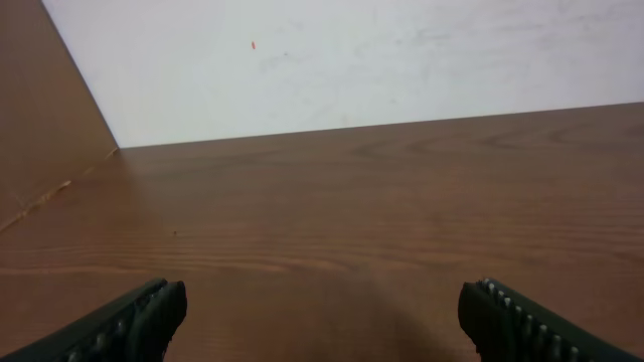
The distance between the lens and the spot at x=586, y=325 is 243 millimetres.
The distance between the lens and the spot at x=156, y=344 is 93 millimetres.
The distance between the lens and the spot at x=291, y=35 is 544 millimetres.
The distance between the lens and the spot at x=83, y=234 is 440 millimetres.
